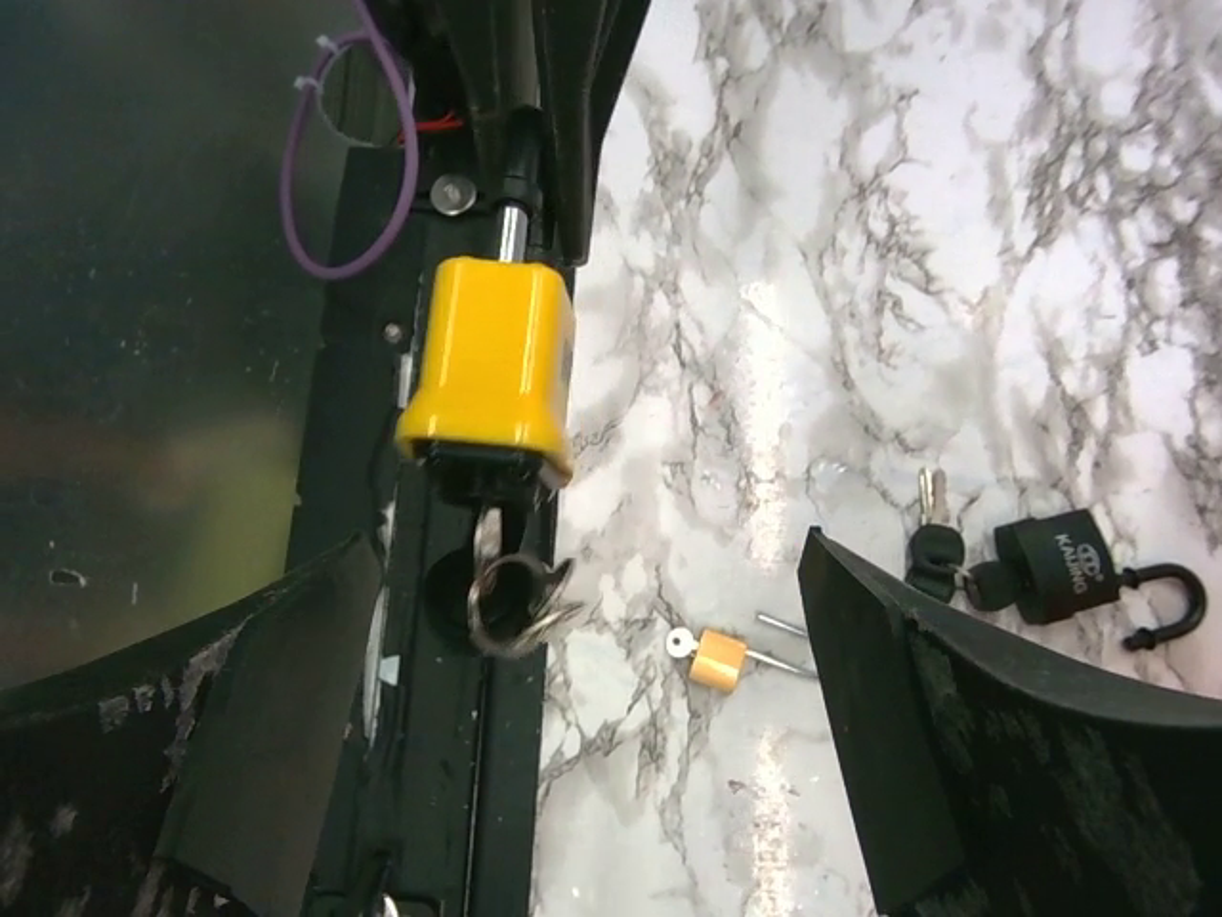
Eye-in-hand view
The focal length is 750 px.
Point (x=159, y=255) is 0.0 inches above the table.
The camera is 17.2 inches above the table.
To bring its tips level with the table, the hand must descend 11.4 inches.
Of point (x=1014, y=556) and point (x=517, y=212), point (x=1014, y=556) is lower.
